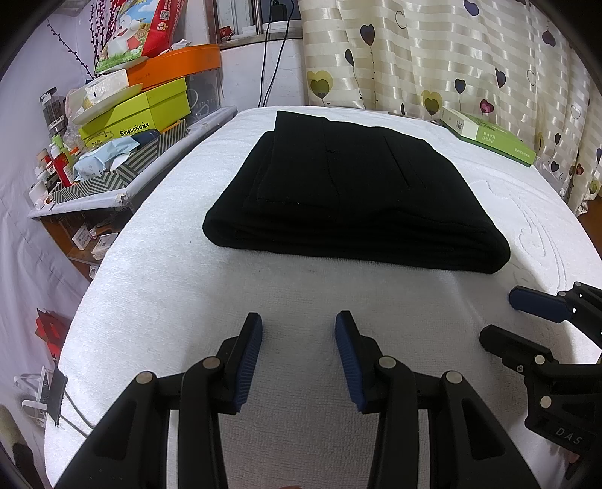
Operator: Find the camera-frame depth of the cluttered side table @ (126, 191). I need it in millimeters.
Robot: About 271 millimetres.
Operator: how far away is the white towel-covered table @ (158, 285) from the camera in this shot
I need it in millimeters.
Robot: Depth: 142 millimetres.
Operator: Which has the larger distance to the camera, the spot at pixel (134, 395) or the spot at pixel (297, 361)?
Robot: Looks like the spot at pixel (297, 361).
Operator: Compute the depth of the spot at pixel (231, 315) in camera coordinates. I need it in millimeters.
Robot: I'd say 127 millimetres.
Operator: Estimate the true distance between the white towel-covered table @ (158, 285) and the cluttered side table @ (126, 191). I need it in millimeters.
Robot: 239 millimetres
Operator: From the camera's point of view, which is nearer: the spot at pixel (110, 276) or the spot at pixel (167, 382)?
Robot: It looks like the spot at pixel (167, 382) is nearer.
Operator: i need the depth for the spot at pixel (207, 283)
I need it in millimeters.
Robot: Somewhere near 142 millimetres.
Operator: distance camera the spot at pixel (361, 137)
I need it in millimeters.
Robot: I'd estimate 202 millimetres.
